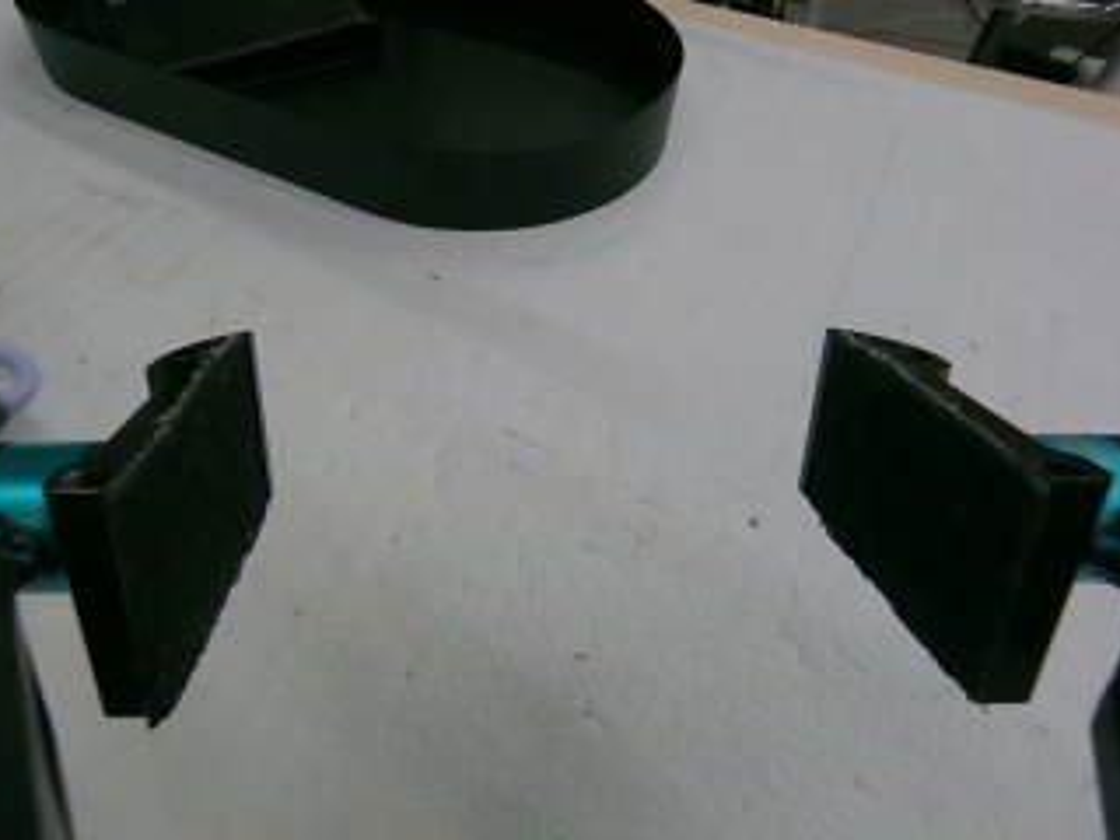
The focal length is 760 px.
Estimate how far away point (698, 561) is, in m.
0.177
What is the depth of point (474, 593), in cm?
17.2
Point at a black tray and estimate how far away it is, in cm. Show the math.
Location: (495, 127)
Edges: (117, 113), (670, 113)
Span in pixels = 670 - 117 = 553 px
Actual span: about 21.4 cm
Distance = focal length * actual span / span in pixels = 760 * 21.4 / 553 = 29.4 cm
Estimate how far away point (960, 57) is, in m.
1.689
